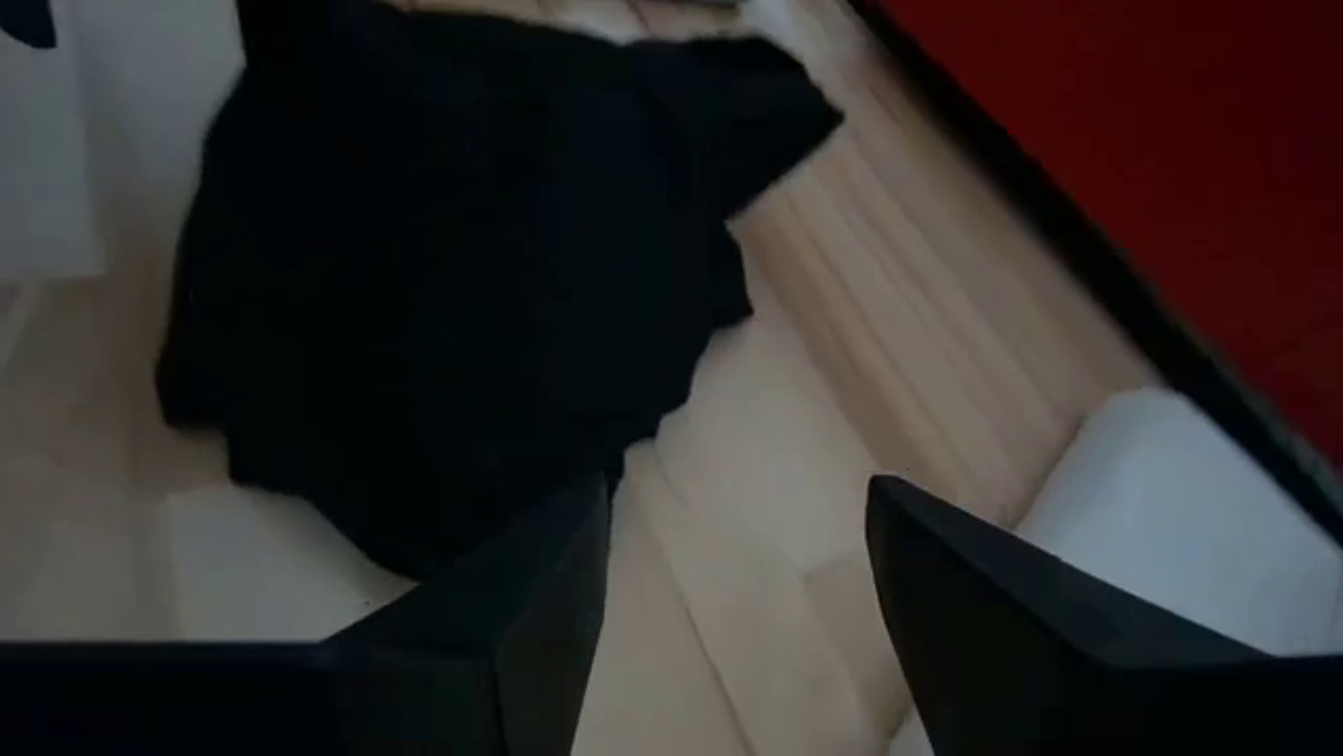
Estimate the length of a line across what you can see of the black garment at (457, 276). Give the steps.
True size ~ 17.8 cm
Edge pixels: (191, 212), (709, 338)
Size in the image = sqrt((709 - 191)**2 + (338 - 212)**2) = 533 px
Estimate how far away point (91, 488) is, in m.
0.18
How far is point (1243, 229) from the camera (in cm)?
36.8
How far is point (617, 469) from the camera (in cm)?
22.9
